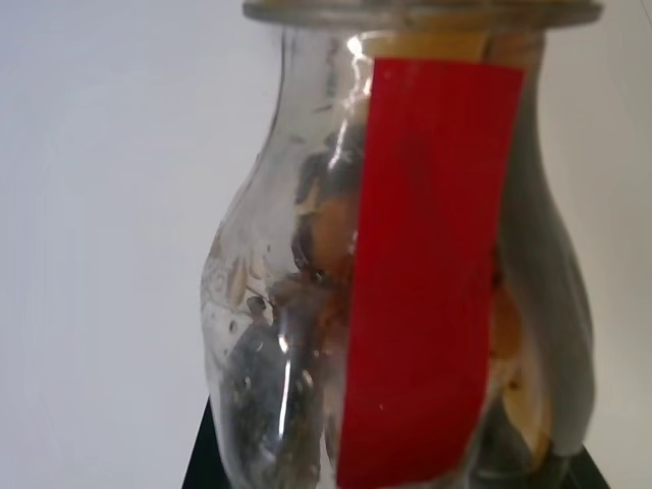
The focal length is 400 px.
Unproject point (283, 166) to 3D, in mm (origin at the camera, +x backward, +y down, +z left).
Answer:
(-139, -27, 14)

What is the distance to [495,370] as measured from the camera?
77 mm

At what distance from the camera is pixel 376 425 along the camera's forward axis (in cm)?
6.1

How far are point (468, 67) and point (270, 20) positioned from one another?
0.111m

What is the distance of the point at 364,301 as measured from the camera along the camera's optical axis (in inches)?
3.55

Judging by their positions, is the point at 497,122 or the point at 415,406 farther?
the point at 497,122

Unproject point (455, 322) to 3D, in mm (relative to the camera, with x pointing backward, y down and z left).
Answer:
(-91, 17, -29)

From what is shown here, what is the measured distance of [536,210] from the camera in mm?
171

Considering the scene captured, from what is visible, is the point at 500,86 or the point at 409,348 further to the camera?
the point at 500,86

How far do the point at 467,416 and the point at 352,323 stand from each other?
2.7cm

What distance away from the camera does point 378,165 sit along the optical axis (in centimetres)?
12.5

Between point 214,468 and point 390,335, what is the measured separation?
1.52 inches

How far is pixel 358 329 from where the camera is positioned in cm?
7.9

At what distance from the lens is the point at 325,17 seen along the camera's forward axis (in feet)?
0.453

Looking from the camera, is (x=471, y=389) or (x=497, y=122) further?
(x=497, y=122)

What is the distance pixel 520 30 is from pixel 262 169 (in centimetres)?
10.7

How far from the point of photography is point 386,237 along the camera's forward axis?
0.112 metres
